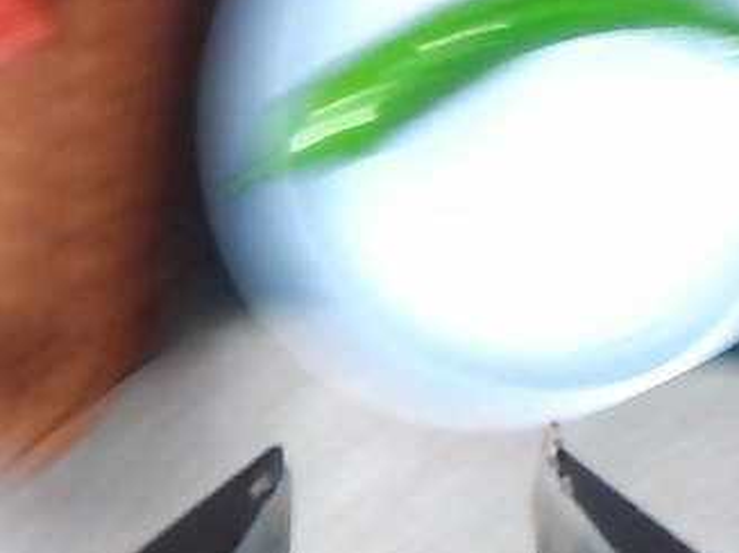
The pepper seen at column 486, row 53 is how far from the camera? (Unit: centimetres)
31.2

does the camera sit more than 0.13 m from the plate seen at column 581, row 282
yep

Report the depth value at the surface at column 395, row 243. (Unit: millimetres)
344

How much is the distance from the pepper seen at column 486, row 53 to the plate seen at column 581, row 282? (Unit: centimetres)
7.6

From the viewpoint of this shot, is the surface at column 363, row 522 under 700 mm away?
yep

